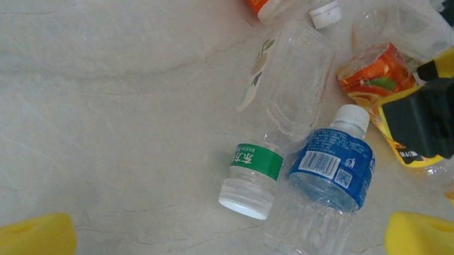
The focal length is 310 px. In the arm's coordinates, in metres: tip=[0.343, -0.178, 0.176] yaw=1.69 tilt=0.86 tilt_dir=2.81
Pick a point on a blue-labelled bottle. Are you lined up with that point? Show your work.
Blue-labelled bottle: pixel (326, 182)
Going straight down, the gripper lands at: (132, 217)
Error right in the image ≈ 0.134 m
Error up in the image ≈ 0.024 m
Image right, in the arm's axes = (cos(yaw), sin(yaw)) = (cos(1.69), sin(1.69)) = (-0.119, 0.993)
Image up, in the arm's axes = (-sin(yaw), cos(yaw)) = (-0.993, -0.119)
Move = error right × image right + error up × image up = 0.134 × (-0.119, 0.993) + 0.024 × (-0.993, -0.119) = (-0.040, 0.130) m
New position = tip + move = (0.343, -0.178) + (-0.040, 0.130) = (0.303, -0.048) m
Length of the move = √((-0.040)² + 0.130²) = 0.136 m
Lined up (within 0.02 m)? 0.136 ≥ 0.02, so no
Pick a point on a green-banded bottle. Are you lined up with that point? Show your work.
Green-banded bottle: pixel (283, 103)
Going straight down, the gripper lands at: (132, 217)
Error right in the image ≈ 0.097 m
Error up in the image ≈ 0.084 m
Image right, in the arm's axes = (cos(yaw), sin(yaw)) = (cos(1.69), sin(1.69)) = (-0.119, 0.993)
Image up, in the arm's axes = (-sin(yaw), cos(yaw)) = (-0.993, -0.119)
Move = error right × image right + error up × image up = 0.097 × (-0.119, 0.993) + 0.084 × (-0.993, -0.119) = (-0.095, 0.086) m
New position = tip + move = (0.343, -0.178) + (-0.095, 0.086) = (0.248, -0.092) m
Length of the move = √((-0.095)² + 0.086²) = 0.128 m
Lined up (within 0.02 m)? 0.128 ≥ 0.02, so no
